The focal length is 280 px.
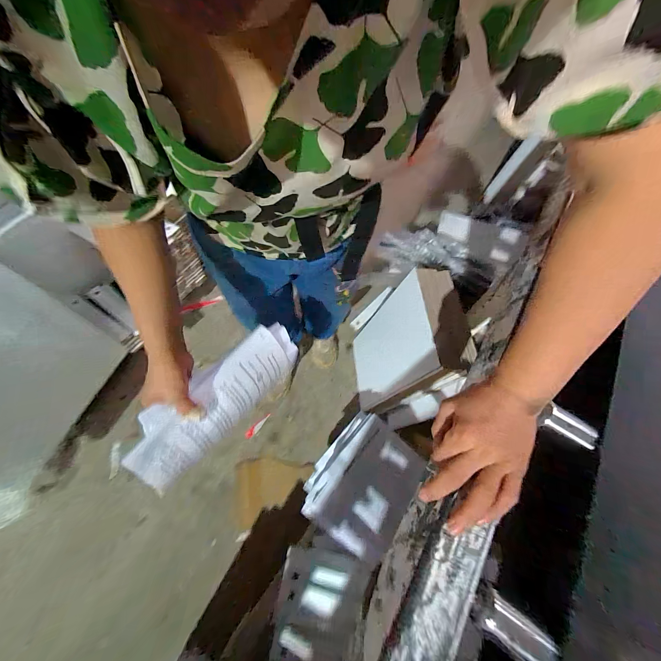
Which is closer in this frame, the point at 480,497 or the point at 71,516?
the point at 480,497

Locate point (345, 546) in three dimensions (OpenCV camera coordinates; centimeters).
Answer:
(3.7, 53.6, 69.2)

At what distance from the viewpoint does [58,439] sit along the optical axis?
87.9cm

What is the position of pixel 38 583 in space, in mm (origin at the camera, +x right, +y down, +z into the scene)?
(-882, 764, 842)

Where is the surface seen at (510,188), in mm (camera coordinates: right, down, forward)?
(1030, -809, 1590)

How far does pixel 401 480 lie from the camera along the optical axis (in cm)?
74.9

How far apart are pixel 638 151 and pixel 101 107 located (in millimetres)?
333

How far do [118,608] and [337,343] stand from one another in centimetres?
105.7

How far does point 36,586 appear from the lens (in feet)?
2.754

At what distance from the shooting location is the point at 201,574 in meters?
0.846

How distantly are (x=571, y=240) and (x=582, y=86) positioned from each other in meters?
0.115

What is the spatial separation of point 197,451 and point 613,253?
0.520 metres

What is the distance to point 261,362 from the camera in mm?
512

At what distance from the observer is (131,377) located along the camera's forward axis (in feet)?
3.739

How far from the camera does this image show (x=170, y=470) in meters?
0.384

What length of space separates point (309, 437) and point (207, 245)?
77.9 centimetres

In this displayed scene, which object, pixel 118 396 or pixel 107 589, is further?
pixel 118 396

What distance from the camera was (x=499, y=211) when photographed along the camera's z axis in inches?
61.44

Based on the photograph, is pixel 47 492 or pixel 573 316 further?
pixel 47 492

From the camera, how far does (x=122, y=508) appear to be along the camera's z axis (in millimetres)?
909

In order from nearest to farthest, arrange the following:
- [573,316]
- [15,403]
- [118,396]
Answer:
[573,316] < [15,403] < [118,396]

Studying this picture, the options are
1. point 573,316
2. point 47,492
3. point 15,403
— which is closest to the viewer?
point 573,316

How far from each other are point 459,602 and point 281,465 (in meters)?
0.853
